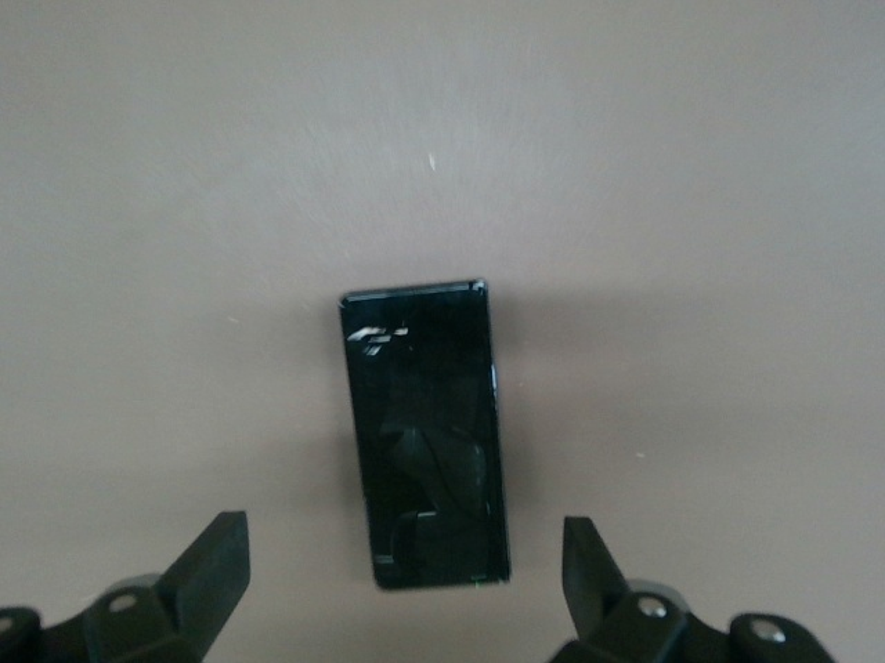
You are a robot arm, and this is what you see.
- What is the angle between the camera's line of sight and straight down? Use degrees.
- 9°
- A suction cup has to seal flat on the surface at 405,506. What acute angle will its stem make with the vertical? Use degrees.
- 1°
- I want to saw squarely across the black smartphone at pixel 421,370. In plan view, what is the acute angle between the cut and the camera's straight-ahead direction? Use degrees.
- 85°
